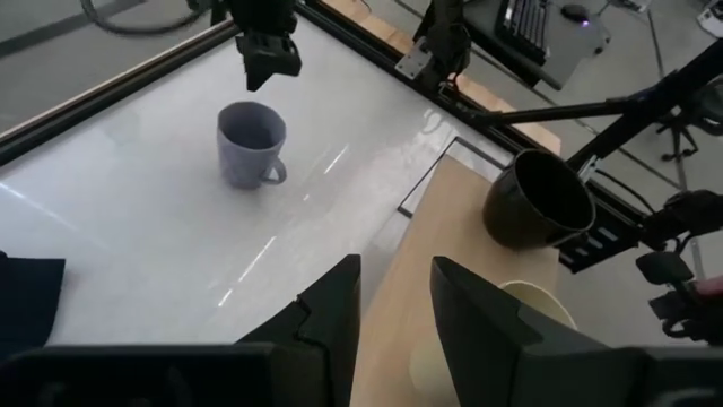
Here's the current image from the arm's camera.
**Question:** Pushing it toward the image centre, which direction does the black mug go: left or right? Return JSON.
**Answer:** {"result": "left"}

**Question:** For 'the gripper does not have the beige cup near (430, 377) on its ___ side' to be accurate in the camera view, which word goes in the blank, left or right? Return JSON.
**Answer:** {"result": "left"}

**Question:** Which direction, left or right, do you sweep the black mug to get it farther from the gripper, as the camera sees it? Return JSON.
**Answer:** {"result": "right"}

